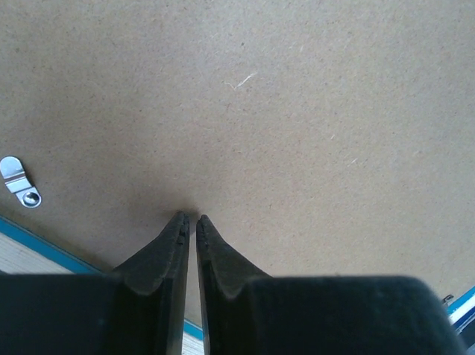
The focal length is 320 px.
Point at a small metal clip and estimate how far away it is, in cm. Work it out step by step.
Location: (12, 170)
Opposite edges: (4, 158), (32, 207)
Apparent span = √((32 − 4)² + (207 − 158)²) = 56 px
Real span ≈ 2.2 cm
Depth = focal length × real span ÷ apparent span = 320 × 2.2 ÷ 56 = 12.6 cm
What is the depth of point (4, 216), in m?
0.125
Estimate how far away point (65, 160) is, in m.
0.122
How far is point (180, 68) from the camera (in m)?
0.119
